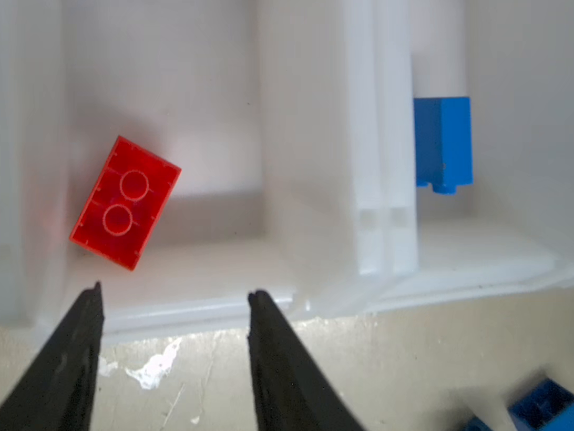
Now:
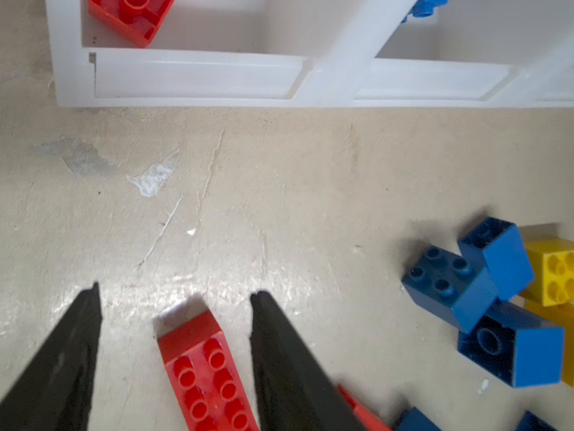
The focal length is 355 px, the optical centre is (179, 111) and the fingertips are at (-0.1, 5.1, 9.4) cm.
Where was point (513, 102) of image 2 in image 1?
[565, 288]
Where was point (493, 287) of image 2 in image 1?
out of view
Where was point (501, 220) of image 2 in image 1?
[562, 388]
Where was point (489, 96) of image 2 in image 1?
[534, 282]
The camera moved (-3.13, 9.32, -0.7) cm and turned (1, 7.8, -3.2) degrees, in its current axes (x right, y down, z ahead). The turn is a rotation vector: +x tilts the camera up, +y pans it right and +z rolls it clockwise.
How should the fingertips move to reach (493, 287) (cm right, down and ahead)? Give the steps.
Match in image 1: out of view, so can't triangulate
Depth by eye: about 19.8 cm
Right of the camera: about 17.7 cm
Down from the camera: about 9.2 cm
Offset = (right, down, depth) - fingertips = (17.7, 9.2, 19.8) - (-0.1, 5.1, 9.4) = (17.8, 4.1, 10.4) cm
Between the fingers? no
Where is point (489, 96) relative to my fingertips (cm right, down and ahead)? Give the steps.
Match in image 1: (534, 282)
Lens distortion: small
With the camera's turn undone = (534, 282) rotated by (-1, -7.8, 3.2) degrees = (442, 286)
Disparity in y = 286 - 96 = 190 px
Pixels from centre = 286 - 111 = 175 px
Depth = (focal length * move down - pixels from centre * move ahead) / disparity = (355 * 9.32 - 175 * (-0.7)) / 190 = (3308.6 - (-122.5)) / 190 = 3431.1 / 190 = 18.1 cm
Right of the camera = (x - centre x) * depth / focal length = (489 - 179) * 18.1 / 355 = 15.8 cm
Down from the camera = (y - centre y) * depth / focal length = (96 - 111) * 18.1 / 355 = -0.8 cm
Offset = (right, down, depth) - fingertips = (15.8, -0.8, 18.1) - (-0.1, 5.1, 9.4) = (15.9, -5.9, 8.7) cm
Between the fingers? no
